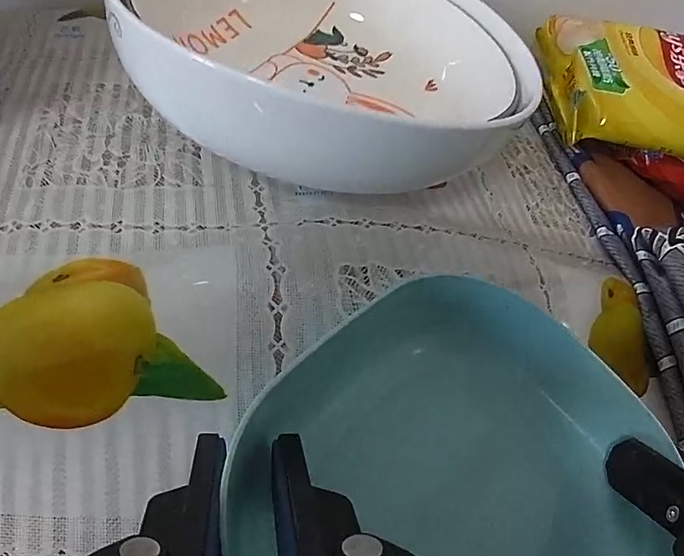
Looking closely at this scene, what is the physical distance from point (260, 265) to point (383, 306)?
5.1cm

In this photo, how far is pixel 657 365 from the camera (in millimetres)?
235

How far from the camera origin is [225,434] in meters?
0.147

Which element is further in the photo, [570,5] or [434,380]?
[570,5]

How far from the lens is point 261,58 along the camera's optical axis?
0.801 ft

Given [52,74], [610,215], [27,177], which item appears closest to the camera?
[27,177]

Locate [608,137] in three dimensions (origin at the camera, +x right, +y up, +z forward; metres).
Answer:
(0.170, 0.089, 0.286)

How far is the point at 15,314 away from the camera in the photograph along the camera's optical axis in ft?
0.448

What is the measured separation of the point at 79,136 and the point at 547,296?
0.716 feet

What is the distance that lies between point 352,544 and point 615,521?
0.124 metres

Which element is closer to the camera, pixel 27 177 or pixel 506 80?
pixel 27 177

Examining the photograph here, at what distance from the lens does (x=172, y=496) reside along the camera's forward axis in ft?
0.287

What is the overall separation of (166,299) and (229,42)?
0.155 meters

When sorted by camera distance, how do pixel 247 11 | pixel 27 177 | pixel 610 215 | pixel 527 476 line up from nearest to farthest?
pixel 527 476 < pixel 27 177 < pixel 247 11 < pixel 610 215

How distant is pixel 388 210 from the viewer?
0.221 metres

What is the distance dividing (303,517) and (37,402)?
0.093 metres

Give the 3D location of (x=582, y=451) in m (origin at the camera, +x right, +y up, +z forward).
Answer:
(0.088, -0.058, 0.162)

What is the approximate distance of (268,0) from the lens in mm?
256

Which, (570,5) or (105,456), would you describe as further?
(570,5)

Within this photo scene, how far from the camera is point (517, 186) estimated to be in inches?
10.74

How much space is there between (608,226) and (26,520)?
0.308 meters

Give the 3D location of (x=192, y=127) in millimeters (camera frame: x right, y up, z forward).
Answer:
(-50, 54, 170)

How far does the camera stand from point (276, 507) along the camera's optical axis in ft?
0.308
